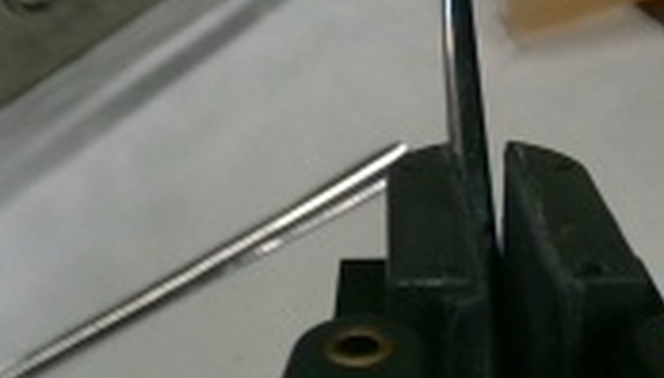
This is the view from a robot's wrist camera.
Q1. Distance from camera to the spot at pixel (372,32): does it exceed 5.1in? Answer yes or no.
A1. Yes

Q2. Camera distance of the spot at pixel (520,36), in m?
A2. ~0.27m

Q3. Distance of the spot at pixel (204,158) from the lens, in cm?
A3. ~25cm

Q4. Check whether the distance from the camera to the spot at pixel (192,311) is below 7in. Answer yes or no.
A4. No

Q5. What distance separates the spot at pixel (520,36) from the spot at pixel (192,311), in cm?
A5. ~14cm

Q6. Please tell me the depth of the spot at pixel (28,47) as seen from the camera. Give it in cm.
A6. ~23cm

